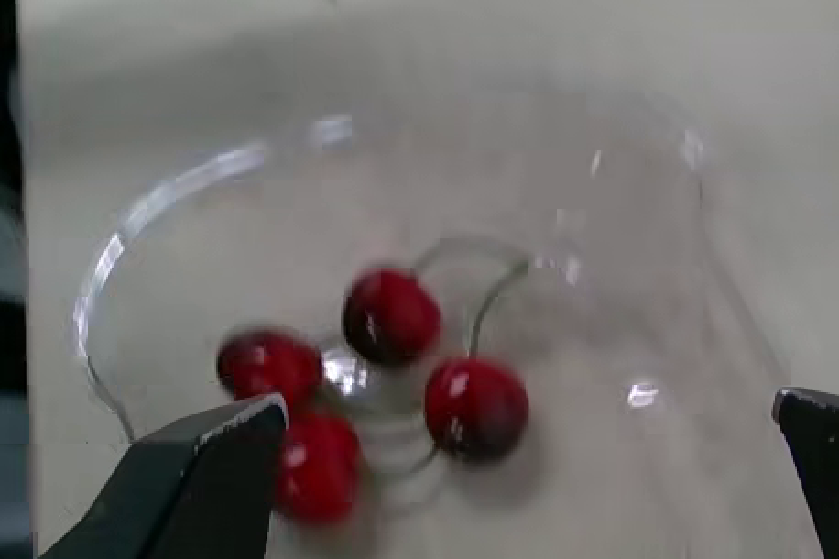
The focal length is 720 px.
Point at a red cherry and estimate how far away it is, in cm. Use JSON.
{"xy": [475, 400], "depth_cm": 19.8}
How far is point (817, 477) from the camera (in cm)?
9.2
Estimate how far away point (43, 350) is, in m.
0.250
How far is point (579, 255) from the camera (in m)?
0.236
